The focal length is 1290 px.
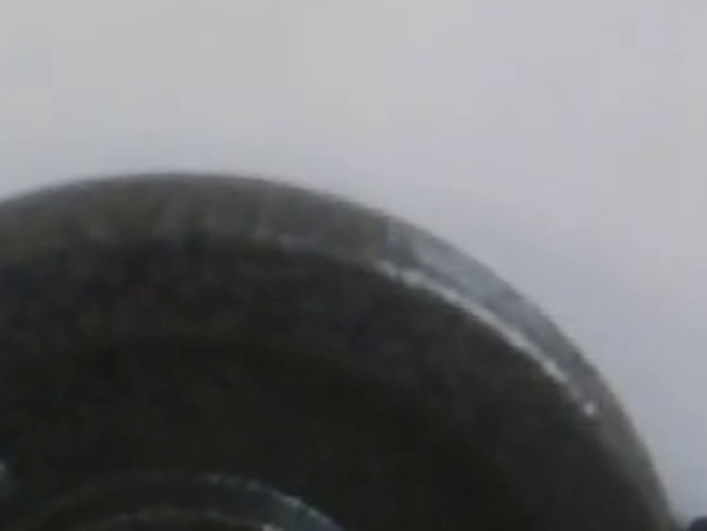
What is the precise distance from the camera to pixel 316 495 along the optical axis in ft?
0.334

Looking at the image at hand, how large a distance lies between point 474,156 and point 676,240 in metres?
0.019

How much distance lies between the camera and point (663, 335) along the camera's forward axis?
118mm

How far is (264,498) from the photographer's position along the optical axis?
101mm

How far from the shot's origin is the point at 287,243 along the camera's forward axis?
99 mm

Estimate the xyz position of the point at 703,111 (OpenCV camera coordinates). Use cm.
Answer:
(2.9, -1.3, 11.4)

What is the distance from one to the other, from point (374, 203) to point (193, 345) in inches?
0.88

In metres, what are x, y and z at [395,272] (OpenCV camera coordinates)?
(0.003, 0.001, 0.100)

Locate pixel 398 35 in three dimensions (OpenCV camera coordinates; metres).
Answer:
(0.004, -0.019, 0.109)

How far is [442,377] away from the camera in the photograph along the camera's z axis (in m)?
0.101

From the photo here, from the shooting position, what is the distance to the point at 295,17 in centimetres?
10.8

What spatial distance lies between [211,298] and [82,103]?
2.2 cm

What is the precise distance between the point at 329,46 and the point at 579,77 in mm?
21

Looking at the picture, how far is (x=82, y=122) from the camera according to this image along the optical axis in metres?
0.107

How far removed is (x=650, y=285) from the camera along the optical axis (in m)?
0.117

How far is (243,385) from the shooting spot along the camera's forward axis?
99mm
